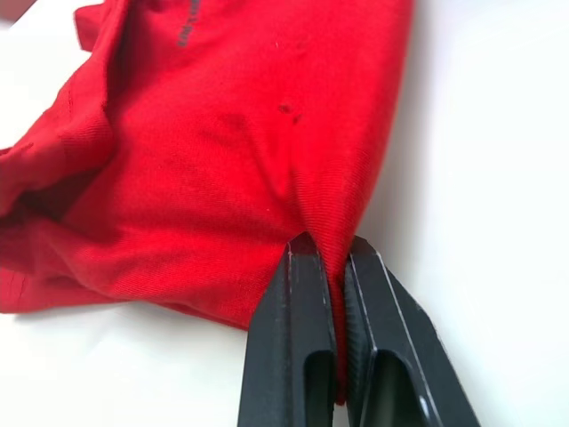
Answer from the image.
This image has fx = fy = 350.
[request] Camera-to-point (x=235, y=277) range? In millimeters, please.
[reply] 102
[request] Please tell me the depth of point (x=502, y=406) as seen from the camera. In millimeters, please.
[reply] 77
[request] Point (x=125, y=97) — depth? In millimeters, please.
[reply] 155
